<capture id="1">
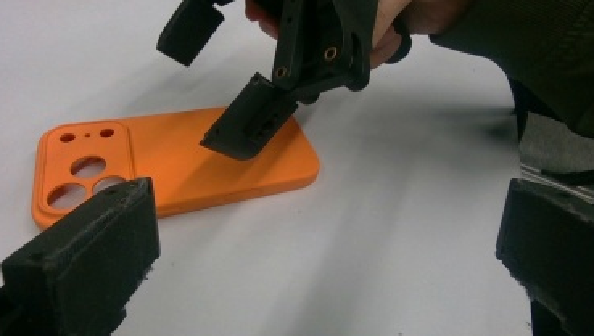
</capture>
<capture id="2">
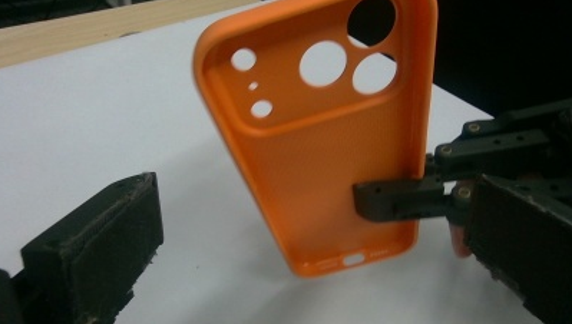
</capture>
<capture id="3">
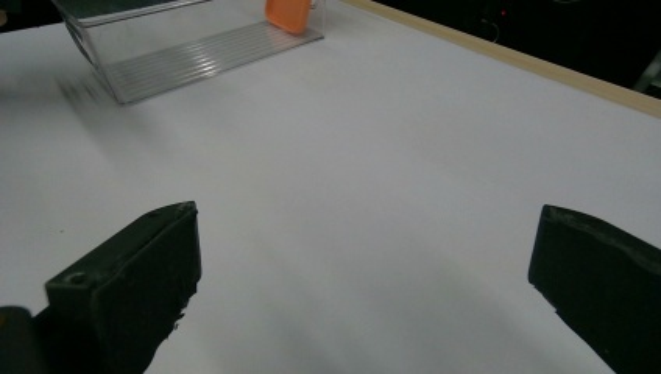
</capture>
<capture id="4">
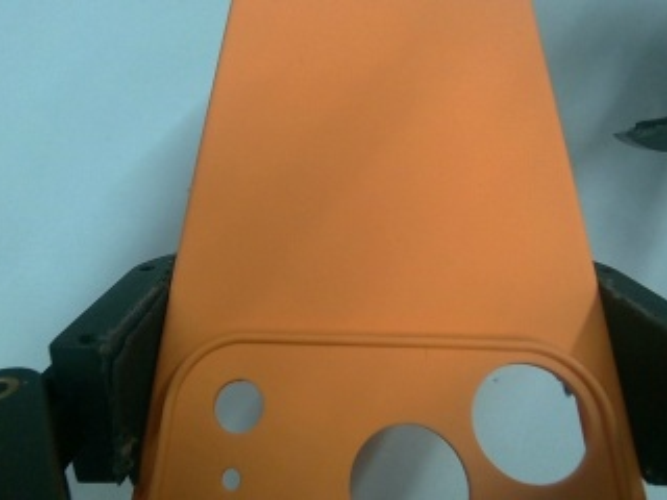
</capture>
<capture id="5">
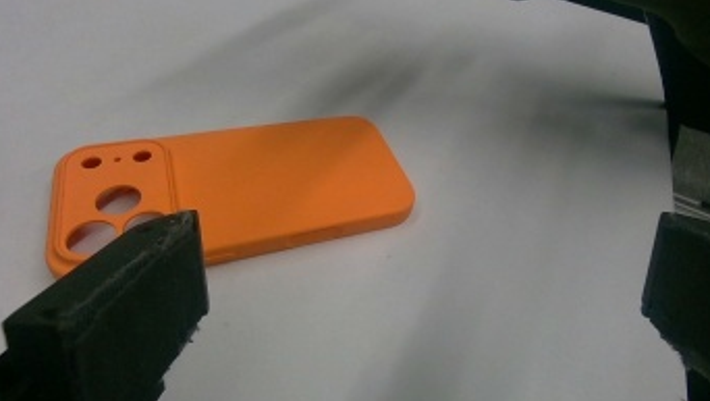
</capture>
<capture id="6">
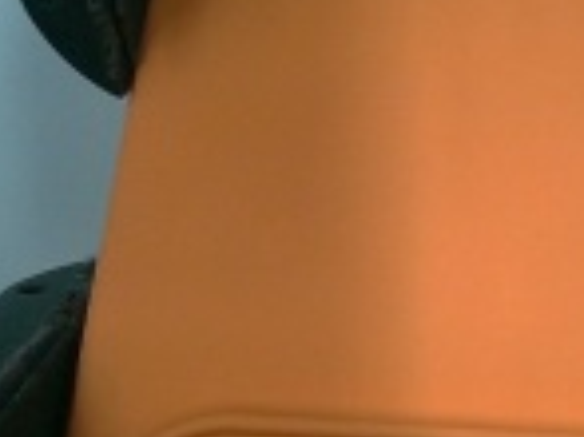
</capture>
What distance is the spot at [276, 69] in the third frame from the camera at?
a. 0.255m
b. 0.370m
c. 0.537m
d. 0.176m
b.
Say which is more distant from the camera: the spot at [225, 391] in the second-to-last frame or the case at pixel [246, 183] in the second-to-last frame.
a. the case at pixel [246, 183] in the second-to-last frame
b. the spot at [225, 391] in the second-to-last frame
a.
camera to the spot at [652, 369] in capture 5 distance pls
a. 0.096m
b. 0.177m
b.
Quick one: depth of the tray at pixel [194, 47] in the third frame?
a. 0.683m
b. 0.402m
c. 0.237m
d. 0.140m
b.
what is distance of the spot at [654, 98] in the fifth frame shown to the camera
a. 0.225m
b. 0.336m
b.
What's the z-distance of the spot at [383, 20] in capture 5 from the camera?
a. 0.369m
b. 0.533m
a.
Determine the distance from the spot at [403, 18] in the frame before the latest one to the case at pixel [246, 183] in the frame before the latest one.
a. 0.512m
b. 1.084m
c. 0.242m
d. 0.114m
c.
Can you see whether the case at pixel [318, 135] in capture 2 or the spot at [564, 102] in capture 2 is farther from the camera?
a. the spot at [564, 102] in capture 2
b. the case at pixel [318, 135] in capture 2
a.
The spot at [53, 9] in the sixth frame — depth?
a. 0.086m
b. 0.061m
a.
